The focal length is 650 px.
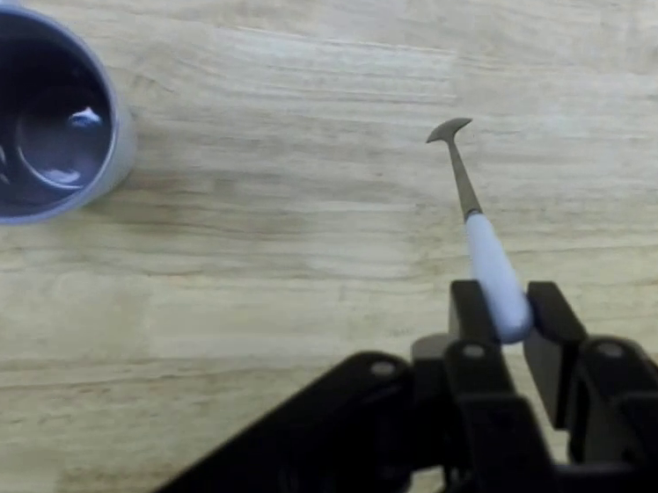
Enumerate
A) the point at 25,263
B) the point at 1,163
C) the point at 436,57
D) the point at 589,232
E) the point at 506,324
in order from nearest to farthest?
the point at 506,324 < the point at 1,163 < the point at 25,263 < the point at 436,57 < the point at 589,232

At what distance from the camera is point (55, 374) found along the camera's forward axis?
1.316ft

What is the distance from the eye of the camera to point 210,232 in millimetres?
408

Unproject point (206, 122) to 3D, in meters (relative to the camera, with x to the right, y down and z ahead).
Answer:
(-0.074, -0.075, 0.401)

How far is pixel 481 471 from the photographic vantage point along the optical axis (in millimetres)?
85

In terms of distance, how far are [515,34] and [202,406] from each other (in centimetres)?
32.0

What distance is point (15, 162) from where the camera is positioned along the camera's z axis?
37.4cm

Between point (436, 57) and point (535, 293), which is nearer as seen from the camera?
point (535, 293)

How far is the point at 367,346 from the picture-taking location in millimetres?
431

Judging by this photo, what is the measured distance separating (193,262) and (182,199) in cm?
3.9

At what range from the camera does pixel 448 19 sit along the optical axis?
420 mm

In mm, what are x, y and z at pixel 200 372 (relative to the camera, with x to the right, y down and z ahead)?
(-80, 79, 414)

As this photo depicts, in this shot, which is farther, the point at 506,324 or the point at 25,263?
the point at 25,263

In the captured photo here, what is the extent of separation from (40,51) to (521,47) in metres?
0.29

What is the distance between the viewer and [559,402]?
0.446ft

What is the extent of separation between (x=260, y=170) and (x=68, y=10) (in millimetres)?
139

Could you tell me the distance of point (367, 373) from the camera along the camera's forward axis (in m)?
0.12

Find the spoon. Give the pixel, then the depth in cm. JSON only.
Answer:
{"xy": [495, 275], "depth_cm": 16.8}
